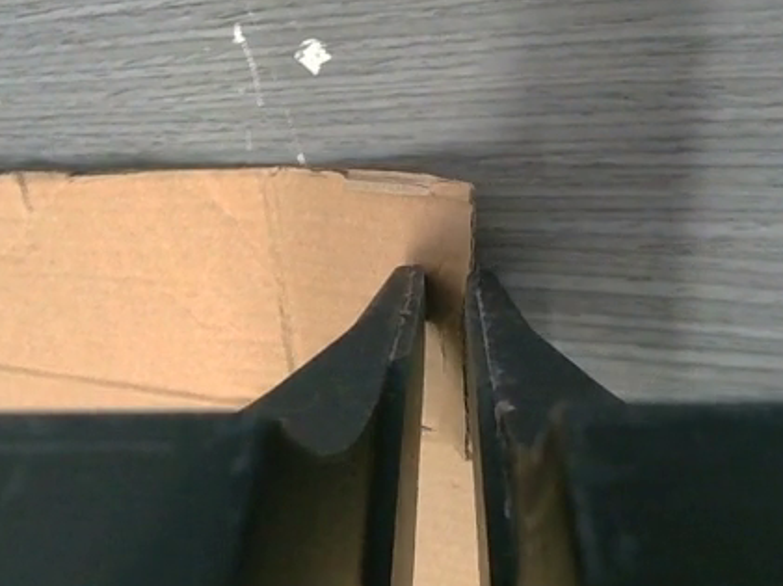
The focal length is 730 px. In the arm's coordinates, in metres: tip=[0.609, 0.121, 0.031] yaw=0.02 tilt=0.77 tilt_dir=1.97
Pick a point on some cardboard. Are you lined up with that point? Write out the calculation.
Cardboard: at (177, 289)
Going straight down, the gripper lands at: (451, 270)
Error right in the image ≈ -0.075 m
Error up in the image ≈ -0.013 m
Image right, in the arm's axes = (cos(yaw), sin(yaw)) = (cos(0.02), sin(0.02)) = (1.000, 0.020)
Image up, in the arm's axes = (-sin(yaw), cos(yaw)) = (-0.020, 1.000)
Move = error right × image right + error up × image up = -0.075 × (1.000, 0.020) + (-0.013) × (-0.020, 1.000) = (-0.075, -0.014) m
Goal = tip + move = (0.609, 0.121) + (-0.075, -0.014) = (0.534, 0.107) m
Length of the move = √((-0.075)² + (-0.014)²) = 0.076 m
Lined up (within 0.02 m)? 0.076 ≥ 0.02, so no
